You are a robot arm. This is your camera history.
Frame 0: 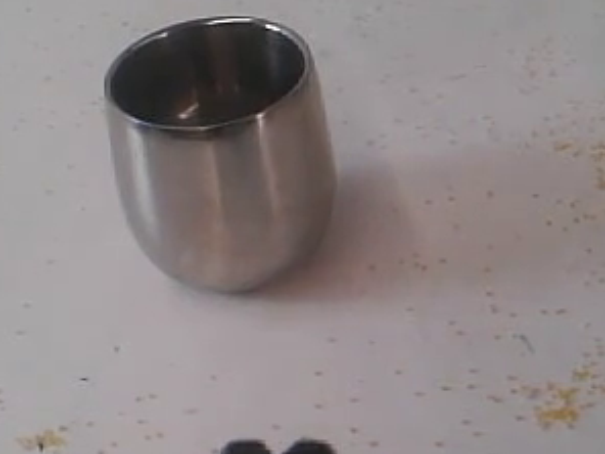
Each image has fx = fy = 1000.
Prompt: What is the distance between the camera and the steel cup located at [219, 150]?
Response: 304 mm

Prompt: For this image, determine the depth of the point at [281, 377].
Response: 320 mm

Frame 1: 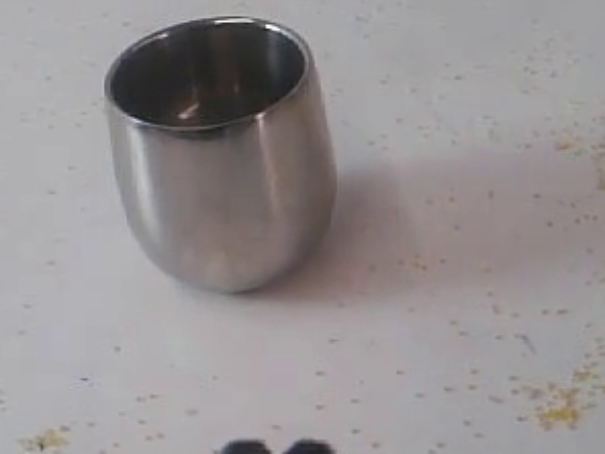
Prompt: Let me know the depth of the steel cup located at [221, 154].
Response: 305 mm

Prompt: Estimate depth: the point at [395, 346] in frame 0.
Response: 326 mm

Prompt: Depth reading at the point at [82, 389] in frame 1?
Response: 324 mm

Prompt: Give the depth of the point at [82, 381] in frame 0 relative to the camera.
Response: 327 mm

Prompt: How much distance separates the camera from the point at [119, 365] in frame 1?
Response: 331 mm

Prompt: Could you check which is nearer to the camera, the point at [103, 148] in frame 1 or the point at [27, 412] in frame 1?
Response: the point at [27, 412] in frame 1

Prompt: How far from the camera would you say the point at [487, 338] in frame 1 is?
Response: 325 mm

